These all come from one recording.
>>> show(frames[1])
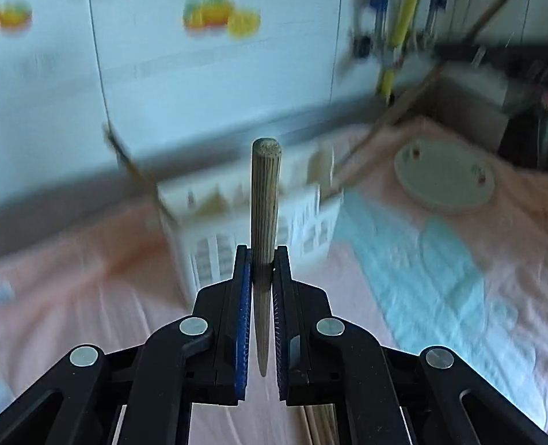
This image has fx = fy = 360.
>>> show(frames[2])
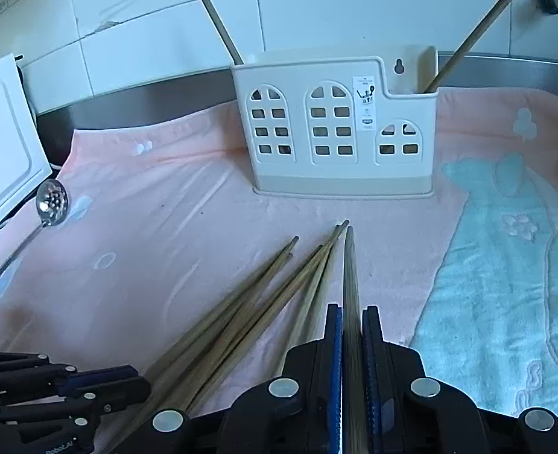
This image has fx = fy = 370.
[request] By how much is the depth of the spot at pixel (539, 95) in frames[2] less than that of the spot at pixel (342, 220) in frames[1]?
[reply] 148 mm.
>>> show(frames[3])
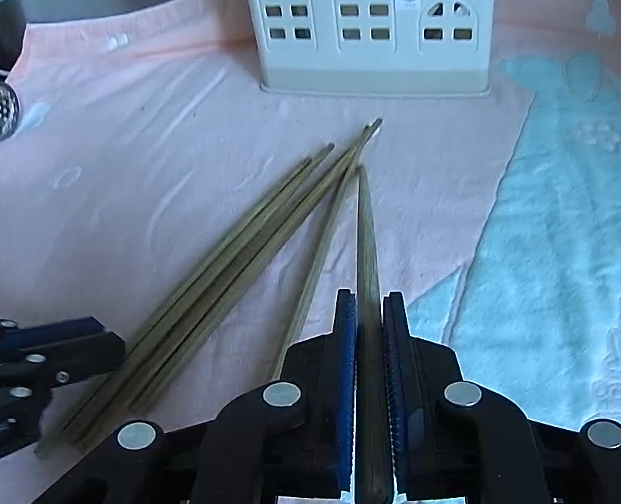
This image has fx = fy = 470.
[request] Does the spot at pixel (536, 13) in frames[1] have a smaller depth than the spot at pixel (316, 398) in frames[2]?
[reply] No.
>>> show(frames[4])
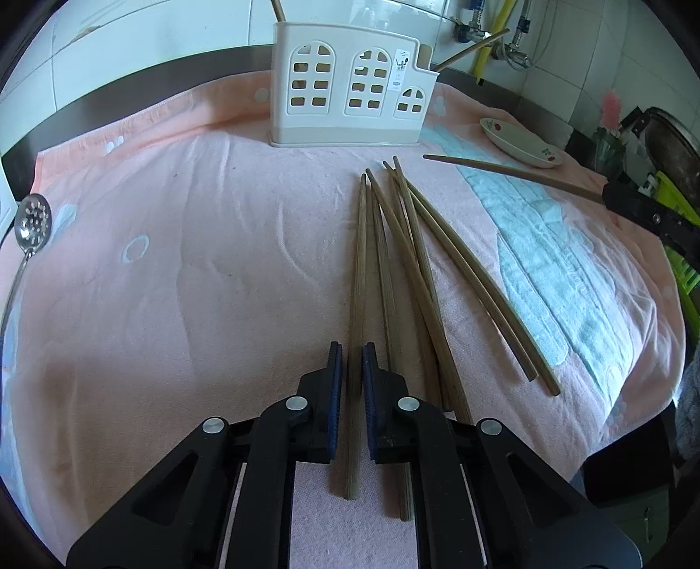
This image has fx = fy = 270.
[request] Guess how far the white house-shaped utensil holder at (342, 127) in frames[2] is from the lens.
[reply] About 327 mm.
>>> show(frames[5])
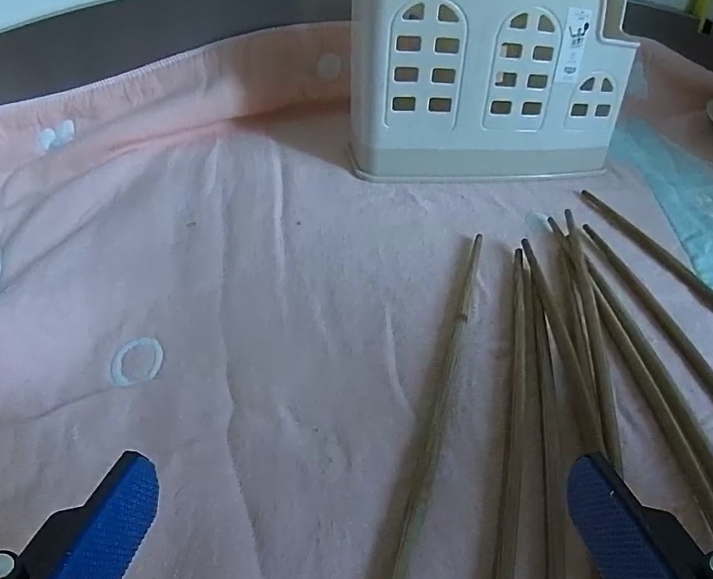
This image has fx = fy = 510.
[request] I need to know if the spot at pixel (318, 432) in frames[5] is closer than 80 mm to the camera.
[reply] No.
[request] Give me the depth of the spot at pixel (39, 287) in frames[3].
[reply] About 255 mm.
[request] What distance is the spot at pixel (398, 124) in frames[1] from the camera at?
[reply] About 615 mm.
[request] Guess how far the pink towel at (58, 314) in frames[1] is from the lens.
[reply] About 360 mm.
